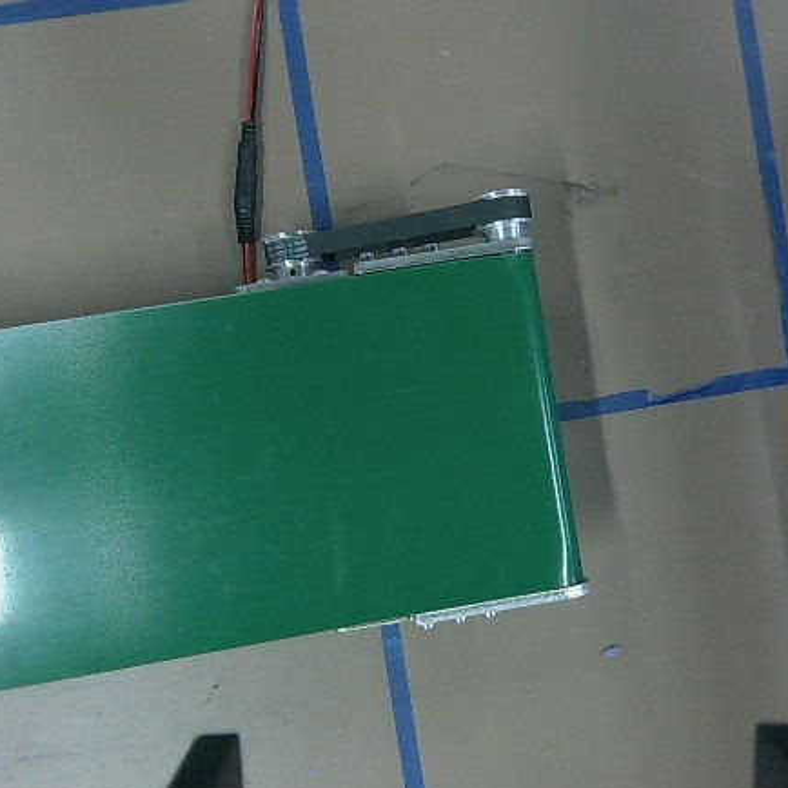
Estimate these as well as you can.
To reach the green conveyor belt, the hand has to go left.
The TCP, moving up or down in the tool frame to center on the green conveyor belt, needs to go 1.5 centimetres up.
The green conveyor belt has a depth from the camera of 36.1 centimetres.
